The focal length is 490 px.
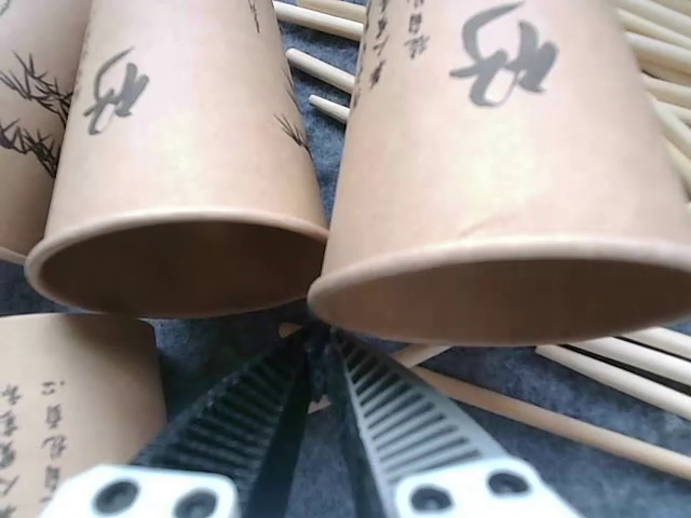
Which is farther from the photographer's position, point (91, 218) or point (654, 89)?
point (654, 89)

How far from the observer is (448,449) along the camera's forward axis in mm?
81

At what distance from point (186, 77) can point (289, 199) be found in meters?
0.03

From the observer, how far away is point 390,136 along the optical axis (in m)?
0.09

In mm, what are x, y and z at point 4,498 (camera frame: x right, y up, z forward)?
(-71, -50, 100)

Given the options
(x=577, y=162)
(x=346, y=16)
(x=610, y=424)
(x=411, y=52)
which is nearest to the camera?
(x=577, y=162)

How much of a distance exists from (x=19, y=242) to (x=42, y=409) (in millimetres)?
54

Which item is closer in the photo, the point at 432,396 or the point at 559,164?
the point at 559,164

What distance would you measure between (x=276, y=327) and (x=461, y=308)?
6.3 cm

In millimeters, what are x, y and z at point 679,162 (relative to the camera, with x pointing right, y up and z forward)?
(94, 27, 137)

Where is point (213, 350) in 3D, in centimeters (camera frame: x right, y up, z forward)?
(-4.5, -3.1, 16.6)

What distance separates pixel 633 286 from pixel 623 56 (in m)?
0.04

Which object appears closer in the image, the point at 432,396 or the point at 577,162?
the point at 577,162

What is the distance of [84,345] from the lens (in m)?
0.12

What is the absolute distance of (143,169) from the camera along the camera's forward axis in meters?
0.09

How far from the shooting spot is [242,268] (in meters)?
0.16

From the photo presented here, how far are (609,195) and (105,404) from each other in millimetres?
115

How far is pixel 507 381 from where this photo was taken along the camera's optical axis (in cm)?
14.3

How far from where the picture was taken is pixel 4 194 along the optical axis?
5.20 inches

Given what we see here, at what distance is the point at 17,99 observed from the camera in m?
0.13

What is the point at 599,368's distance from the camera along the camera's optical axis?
0.435 feet

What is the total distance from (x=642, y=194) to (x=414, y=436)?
0.176 feet

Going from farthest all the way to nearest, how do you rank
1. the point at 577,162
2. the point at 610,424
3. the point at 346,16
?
the point at 346,16, the point at 610,424, the point at 577,162
